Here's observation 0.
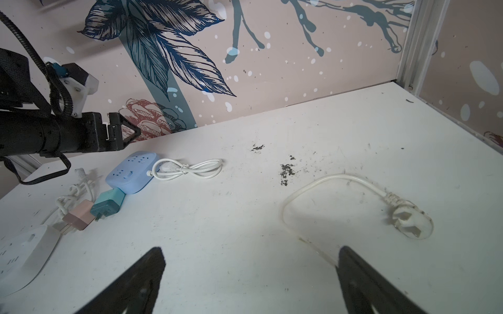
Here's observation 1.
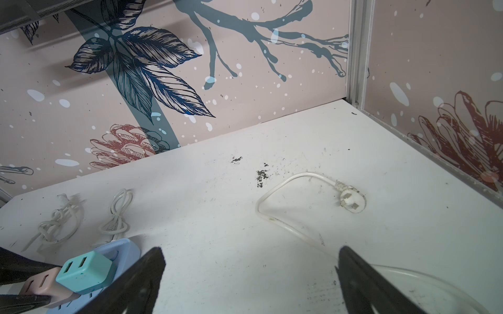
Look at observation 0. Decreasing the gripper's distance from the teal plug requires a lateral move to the left.
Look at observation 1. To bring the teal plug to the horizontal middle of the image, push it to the right.
